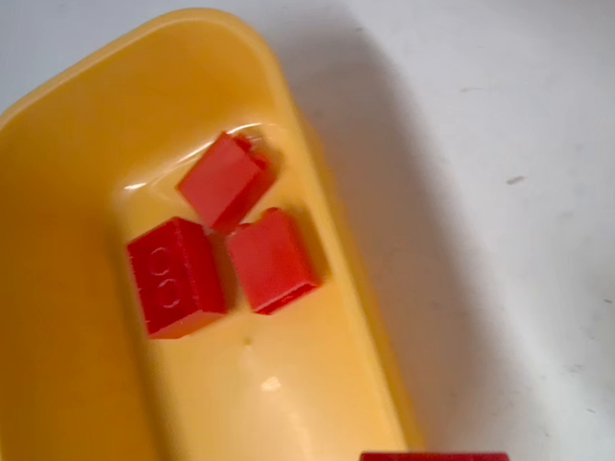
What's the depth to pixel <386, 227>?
23.5 cm

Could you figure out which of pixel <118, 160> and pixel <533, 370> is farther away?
pixel <118, 160>

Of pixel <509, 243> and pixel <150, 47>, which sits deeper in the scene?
pixel <150, 47>

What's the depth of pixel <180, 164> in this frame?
29.4 cm

